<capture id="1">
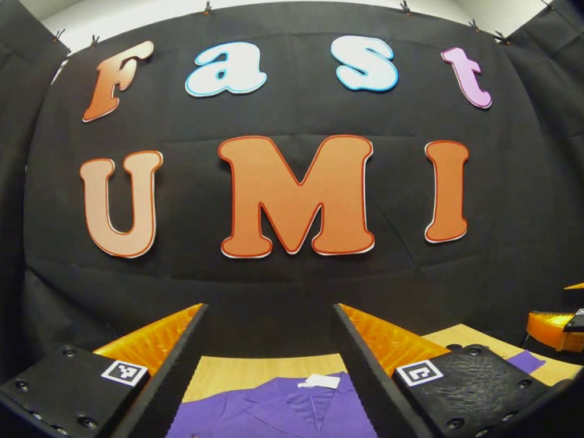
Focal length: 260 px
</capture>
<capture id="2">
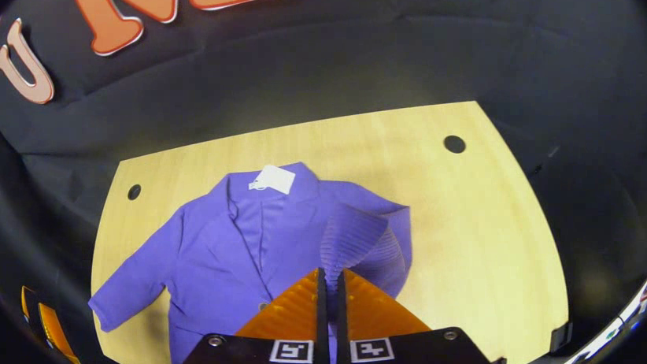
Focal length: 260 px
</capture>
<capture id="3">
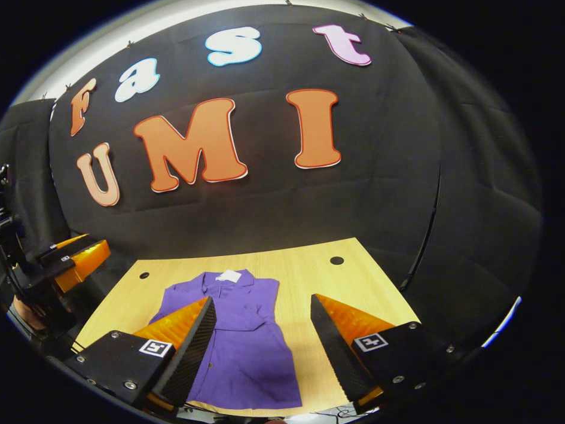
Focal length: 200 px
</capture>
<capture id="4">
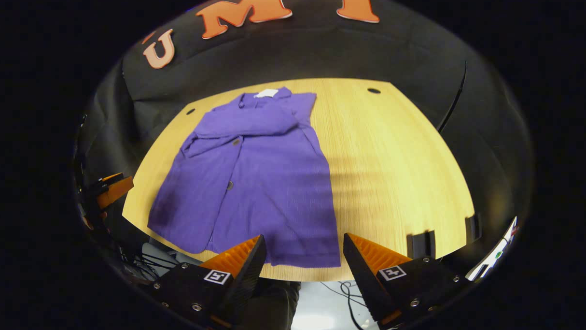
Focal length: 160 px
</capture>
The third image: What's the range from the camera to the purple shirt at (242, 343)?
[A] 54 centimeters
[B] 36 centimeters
B
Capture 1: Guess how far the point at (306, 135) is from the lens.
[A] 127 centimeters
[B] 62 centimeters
B
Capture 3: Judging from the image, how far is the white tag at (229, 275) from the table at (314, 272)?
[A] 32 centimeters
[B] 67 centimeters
A
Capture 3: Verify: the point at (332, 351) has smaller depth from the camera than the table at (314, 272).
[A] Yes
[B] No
A
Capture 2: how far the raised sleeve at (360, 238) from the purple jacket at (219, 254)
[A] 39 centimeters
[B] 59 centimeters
A
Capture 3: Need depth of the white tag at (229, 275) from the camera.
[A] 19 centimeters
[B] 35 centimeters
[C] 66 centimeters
C
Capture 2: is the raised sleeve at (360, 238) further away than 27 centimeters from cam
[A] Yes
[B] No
B
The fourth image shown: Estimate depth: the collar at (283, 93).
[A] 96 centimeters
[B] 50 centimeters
B
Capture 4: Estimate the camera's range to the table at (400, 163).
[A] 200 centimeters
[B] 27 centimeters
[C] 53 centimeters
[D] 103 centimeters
B
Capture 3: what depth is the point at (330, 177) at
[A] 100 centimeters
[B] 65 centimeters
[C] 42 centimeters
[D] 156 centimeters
B
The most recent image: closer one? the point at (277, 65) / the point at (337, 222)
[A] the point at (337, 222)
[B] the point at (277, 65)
A
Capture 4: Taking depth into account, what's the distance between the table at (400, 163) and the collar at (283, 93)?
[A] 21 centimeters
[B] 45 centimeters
B
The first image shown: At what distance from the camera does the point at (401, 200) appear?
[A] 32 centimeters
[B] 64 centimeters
B
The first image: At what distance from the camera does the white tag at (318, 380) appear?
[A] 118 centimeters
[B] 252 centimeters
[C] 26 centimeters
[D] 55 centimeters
D
